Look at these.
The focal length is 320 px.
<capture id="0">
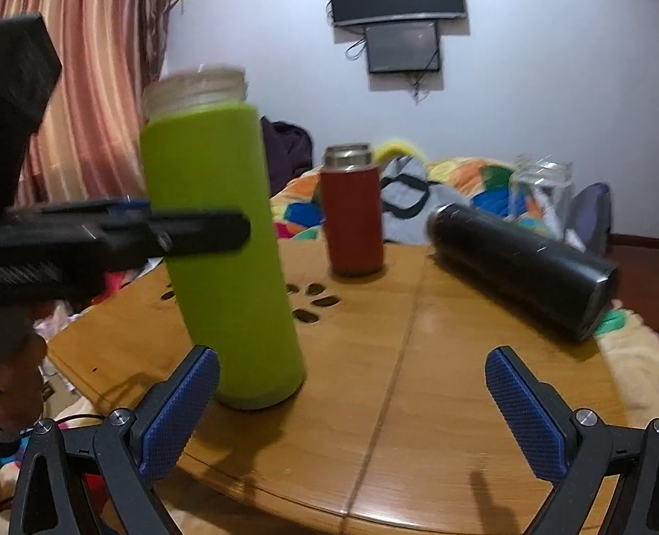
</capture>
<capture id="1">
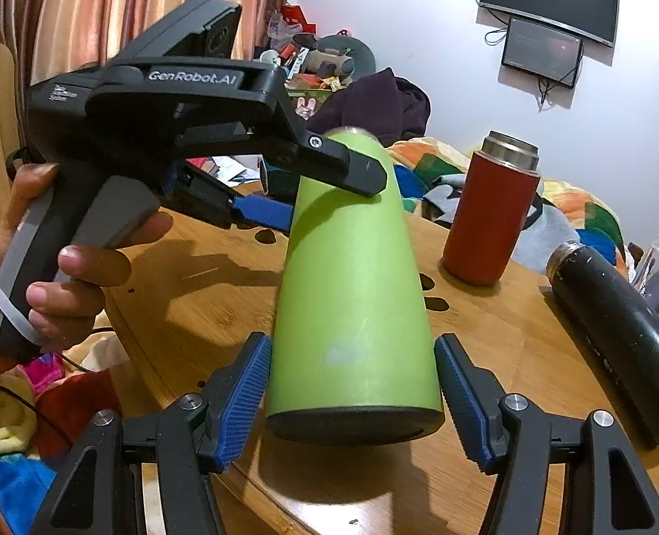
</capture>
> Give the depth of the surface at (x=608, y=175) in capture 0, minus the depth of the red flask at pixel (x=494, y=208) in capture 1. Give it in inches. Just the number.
42.0
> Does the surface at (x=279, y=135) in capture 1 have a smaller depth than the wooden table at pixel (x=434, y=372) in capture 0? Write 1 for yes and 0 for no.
1
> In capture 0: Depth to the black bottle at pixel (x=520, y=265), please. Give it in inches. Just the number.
8.6
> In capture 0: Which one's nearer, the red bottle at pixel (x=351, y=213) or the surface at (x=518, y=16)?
red bottle at pixel (x=351, y=213)
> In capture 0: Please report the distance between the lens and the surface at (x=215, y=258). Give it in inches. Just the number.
5.2
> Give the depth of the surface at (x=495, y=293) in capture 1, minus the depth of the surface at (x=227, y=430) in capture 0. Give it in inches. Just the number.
3.7
